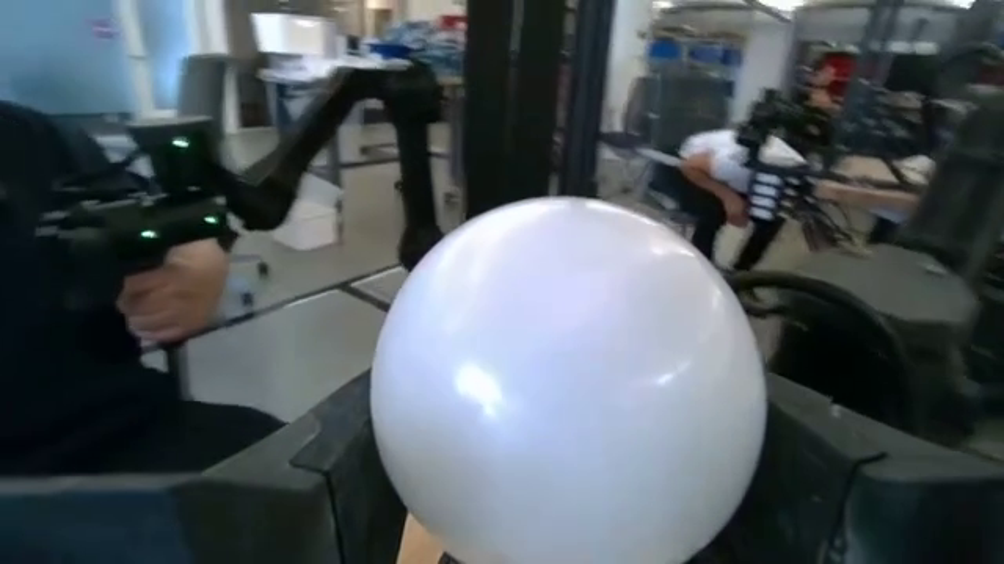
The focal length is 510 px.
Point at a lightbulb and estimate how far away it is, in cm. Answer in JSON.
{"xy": [568, 376], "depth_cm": 6.6}
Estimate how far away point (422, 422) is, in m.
0.07
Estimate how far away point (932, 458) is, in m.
0.06
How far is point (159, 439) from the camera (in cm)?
45.8
